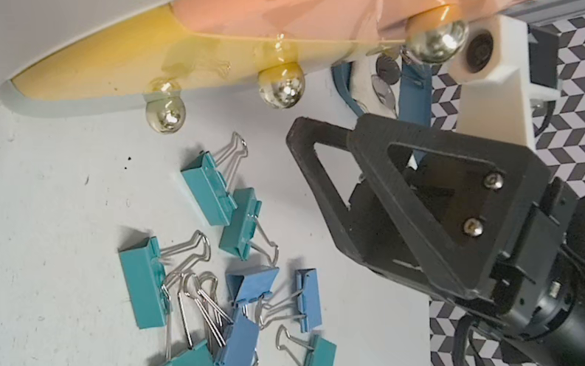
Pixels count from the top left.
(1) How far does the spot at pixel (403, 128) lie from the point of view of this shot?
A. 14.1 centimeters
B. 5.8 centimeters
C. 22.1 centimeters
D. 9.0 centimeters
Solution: C.
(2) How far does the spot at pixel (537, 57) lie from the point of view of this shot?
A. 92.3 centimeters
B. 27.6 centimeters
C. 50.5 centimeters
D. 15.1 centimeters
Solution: B.
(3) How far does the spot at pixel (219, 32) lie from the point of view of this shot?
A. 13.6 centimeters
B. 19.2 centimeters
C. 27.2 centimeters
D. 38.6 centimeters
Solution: A.
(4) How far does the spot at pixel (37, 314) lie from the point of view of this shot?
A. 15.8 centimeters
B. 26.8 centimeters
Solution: B.
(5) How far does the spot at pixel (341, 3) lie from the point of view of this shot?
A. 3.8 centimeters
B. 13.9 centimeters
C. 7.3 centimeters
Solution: B.
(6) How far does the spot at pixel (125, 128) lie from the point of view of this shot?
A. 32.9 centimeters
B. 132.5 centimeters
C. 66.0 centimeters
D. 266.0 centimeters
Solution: A.
